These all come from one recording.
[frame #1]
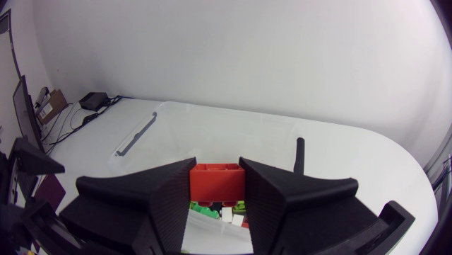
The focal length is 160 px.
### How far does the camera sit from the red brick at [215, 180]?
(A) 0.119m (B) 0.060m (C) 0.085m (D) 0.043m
(C)

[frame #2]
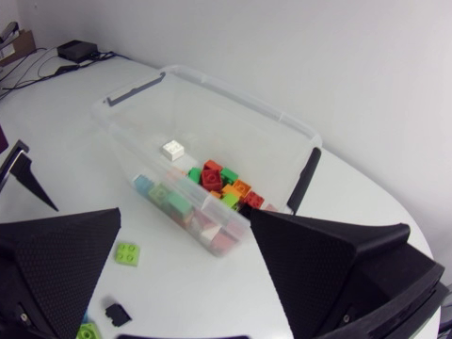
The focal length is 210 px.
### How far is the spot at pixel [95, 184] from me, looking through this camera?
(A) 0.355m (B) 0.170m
(A)

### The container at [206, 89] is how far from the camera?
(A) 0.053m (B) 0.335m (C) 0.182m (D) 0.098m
(B)

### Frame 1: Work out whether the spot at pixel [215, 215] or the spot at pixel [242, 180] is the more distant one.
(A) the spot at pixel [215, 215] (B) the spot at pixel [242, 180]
(A)

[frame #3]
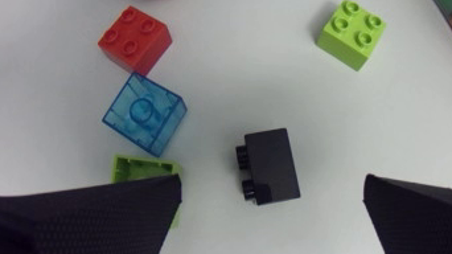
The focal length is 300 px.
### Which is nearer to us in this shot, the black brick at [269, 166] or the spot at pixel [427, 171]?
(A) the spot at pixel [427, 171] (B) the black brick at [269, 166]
(B)

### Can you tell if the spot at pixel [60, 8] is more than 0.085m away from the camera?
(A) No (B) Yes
(B)

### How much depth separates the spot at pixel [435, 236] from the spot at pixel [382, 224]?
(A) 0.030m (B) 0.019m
(A)

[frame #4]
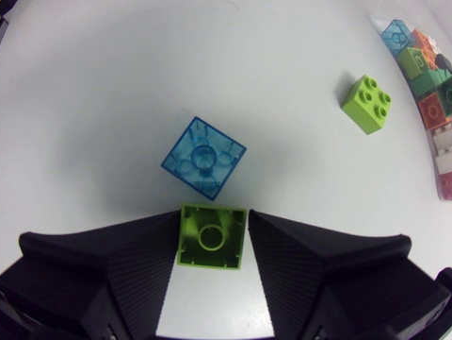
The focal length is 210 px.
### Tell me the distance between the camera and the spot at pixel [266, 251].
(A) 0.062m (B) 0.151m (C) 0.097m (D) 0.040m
(C)

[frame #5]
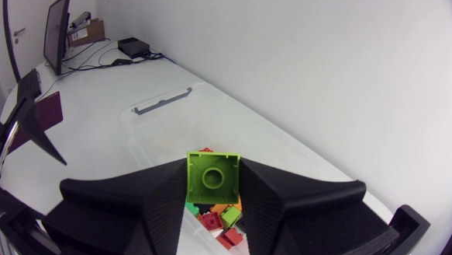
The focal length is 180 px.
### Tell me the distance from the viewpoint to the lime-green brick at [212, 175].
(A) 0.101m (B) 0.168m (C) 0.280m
(A)

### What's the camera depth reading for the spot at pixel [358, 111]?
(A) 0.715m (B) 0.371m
(B)

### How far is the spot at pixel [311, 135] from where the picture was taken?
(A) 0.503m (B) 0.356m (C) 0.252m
(A)

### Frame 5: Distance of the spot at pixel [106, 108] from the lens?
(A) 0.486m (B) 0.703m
(A)

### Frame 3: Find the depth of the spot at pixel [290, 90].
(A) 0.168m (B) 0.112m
(A)

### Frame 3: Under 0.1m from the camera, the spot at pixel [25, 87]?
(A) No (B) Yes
(A)

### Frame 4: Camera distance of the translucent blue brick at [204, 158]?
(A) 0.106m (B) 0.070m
(A)

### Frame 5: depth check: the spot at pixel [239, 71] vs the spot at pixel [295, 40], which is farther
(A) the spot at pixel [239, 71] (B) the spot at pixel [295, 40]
(A)

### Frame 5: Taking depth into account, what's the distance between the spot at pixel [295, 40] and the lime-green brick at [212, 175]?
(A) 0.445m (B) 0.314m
(A)

